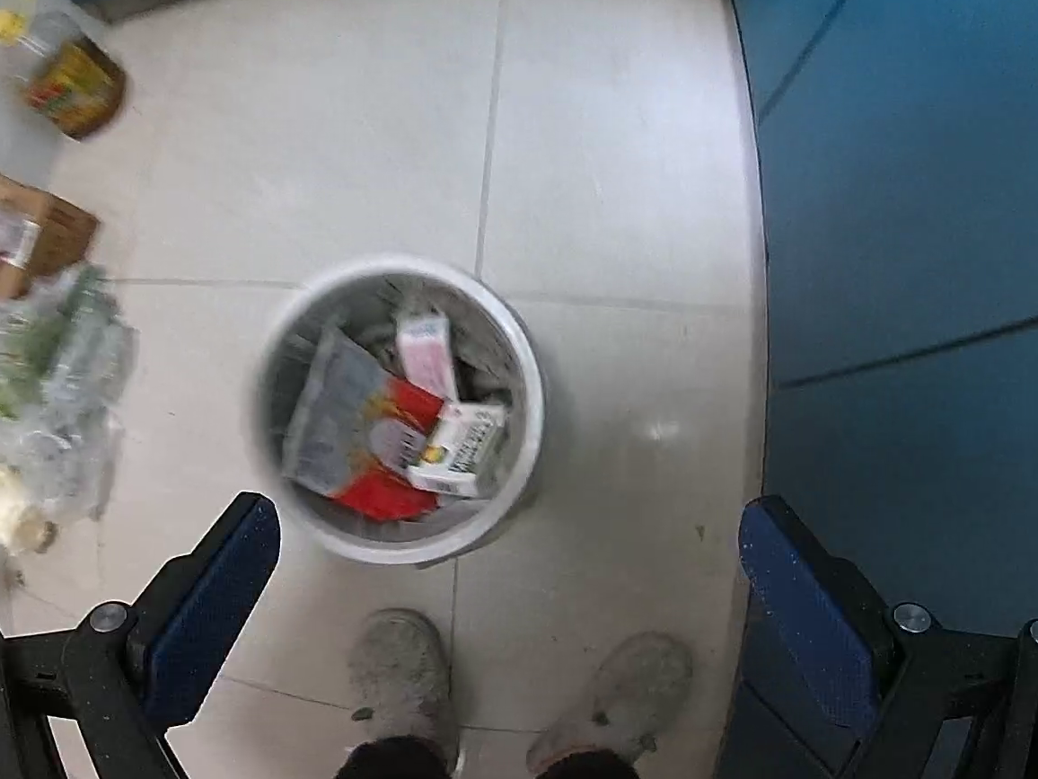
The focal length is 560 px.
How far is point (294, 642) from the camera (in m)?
0.630
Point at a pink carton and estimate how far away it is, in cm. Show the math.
Location: (425, 351)
Edges: (399, 362), (453, 355)
Apparent size = sqrt((453 - 399)^2 + (362 - 355)^2) = 54 px
True size: about 5.3 cm
Distance = focal length * true size / apparent size = 560 * 5.3 / 54 = 55.0 cm
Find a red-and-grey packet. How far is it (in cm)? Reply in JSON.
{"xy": [368, 438], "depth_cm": 48.7}
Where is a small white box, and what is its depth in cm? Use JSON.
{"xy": [463, 443], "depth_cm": 50.5}
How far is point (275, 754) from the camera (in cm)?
59.7
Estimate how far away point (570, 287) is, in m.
0.696
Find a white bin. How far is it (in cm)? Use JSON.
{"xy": [524, 360], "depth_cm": 41.9}
